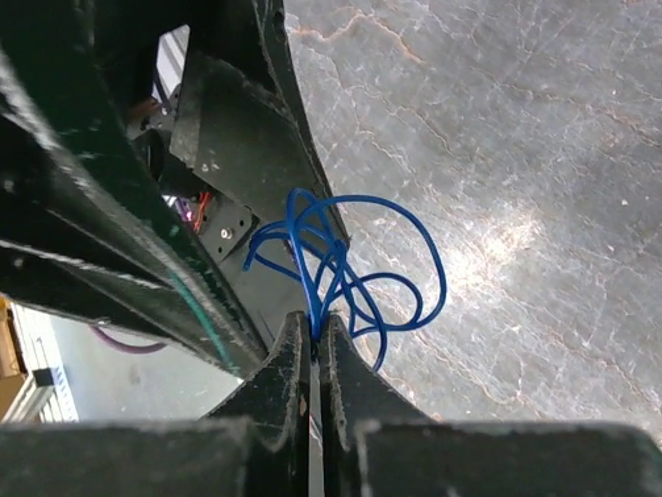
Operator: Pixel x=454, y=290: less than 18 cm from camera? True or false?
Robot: False.
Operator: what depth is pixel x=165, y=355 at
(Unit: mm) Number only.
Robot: 573
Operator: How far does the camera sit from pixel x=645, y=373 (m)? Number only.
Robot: 0.279
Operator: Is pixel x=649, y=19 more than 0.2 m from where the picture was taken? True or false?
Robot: True.
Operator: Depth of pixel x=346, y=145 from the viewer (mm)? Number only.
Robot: 416
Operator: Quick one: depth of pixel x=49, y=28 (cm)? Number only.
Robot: 9.0
